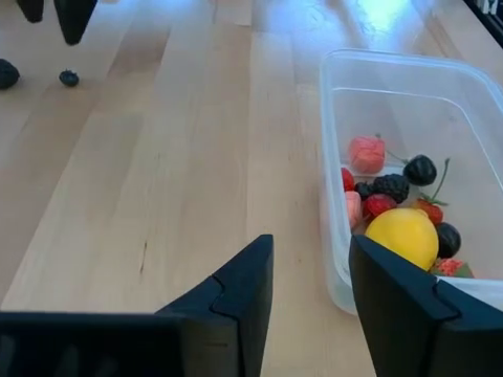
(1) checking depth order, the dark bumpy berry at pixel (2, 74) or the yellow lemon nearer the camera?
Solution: The yellow lemon is nearer.
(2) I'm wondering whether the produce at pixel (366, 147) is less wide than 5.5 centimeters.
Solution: yep
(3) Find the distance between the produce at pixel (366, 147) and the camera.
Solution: Around 28.9 centimeters.
